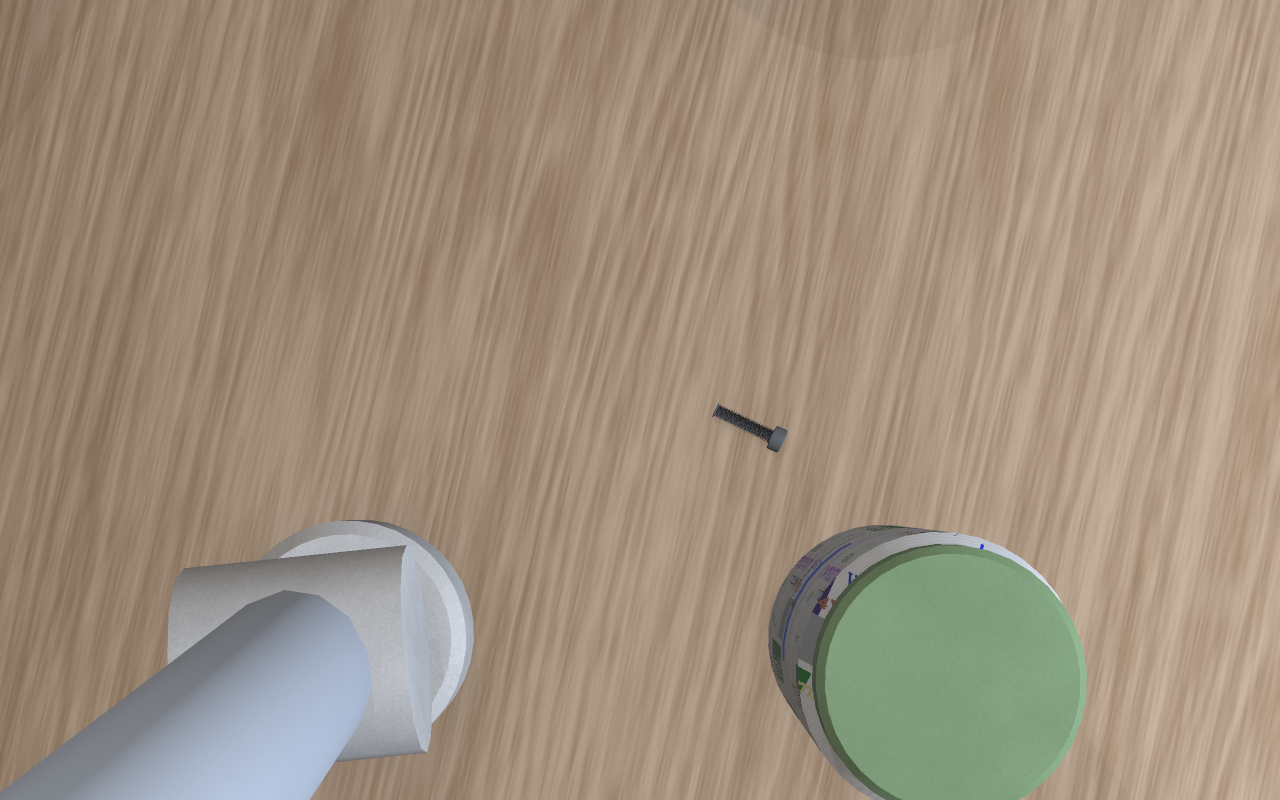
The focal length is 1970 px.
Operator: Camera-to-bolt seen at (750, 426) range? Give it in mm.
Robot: Depth: 612 mm.
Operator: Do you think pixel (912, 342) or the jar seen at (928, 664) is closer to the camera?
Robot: Should be the jar seen at (928, 664).
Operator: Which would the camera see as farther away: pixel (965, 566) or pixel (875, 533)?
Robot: Pixel (875, 533) is further.
